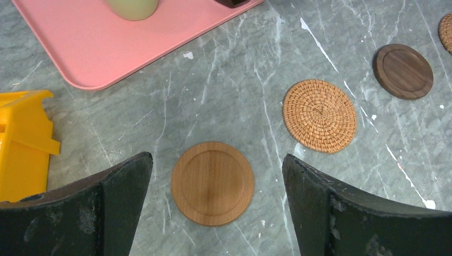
How far does the arm still need to advance before the fingertips are even with the woven coaster at column 319, row 116? Answer in a sentence.
=> The along-axis distance from the fingertips to the woven coaster at column 319, row 116 works out to 117 millimeters.
Do I correct left or right to get aligned with the dark brown coaster at column 403, row 71? Answer in a sentence.
=> To bring the tool in line with the dark brown coaster at column 403, row 71, nudge it right.
Determine whether the plain wooden coaster at column 212, row 183 is within 50 millimeters of the end-effector fingertips.
=> No.
which way to nudge the arm for the woven coaster at column 319, row 116, left or right
Answer in a sentence.
=> To reach the woven coaster at column 319, row 116, the hand has to go right.
